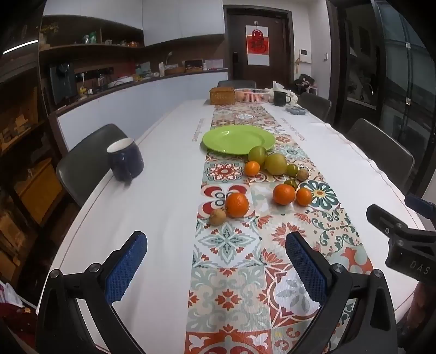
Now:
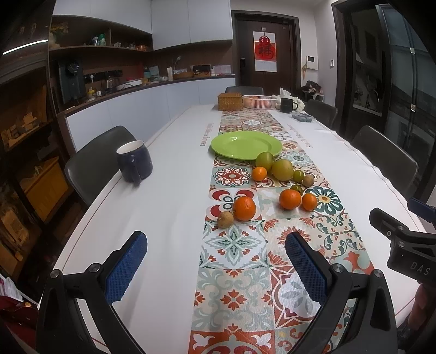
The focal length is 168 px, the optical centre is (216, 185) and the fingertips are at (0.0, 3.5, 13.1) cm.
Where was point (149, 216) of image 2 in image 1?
[142, 216]
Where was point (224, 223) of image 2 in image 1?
[216, 221]
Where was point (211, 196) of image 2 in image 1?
[203, 193]
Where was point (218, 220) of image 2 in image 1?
[210, 217]
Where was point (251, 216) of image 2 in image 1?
[244, 212]
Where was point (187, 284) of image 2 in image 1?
[181, 285]
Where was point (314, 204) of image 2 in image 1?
[309, 199]
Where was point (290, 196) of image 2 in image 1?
[284, 191]
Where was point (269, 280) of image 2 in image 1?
[264, 279]
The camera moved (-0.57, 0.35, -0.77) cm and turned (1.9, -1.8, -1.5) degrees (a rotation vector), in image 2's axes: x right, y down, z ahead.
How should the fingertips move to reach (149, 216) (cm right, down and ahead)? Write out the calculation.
In image 1: (142, 216)
Lens distortion: small
With the camera's turn undone = (142, 216) rotated by (-1.9, 1.8, 1.5) degrees = (147, 219)
Disparity in y = 219 - 216 = 3 px, too small to triangulate
Estimated depth ≈ 30.7 cm
Right of the camera ≈ -13.1 cm
Down from the camera ≈ 6.2 cm
Offset = (right, down, depth) - fingertips = (-13.1, 6.2, 30.7) - (0.0, 3.5, 13.1) = (-13.1, 2.7, 17.6) cm
Between the fingers? no
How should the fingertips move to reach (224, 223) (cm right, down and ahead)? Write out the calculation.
In image 1: (216, 221)
Lens distortion: small
With the camera's turn undone = (216, 221) rotated by (-1.9, 1.8, 1.5) degrees = (220, 227)
Disparity in x = 220 - 224 = -4 px, too small to triangulate
Estimated depth ≈ 26.6 cm
Right of the camera ≈ 1.3 cm
Down from the camera ≈ 6.3 cm
Offset = (right, down, depth) - fingertips = (1.3, 6.3, 26.6) - (0.0, 3.5, 13.1) = (1.3, 2.8, 13.5) cm
Between the fingers? no
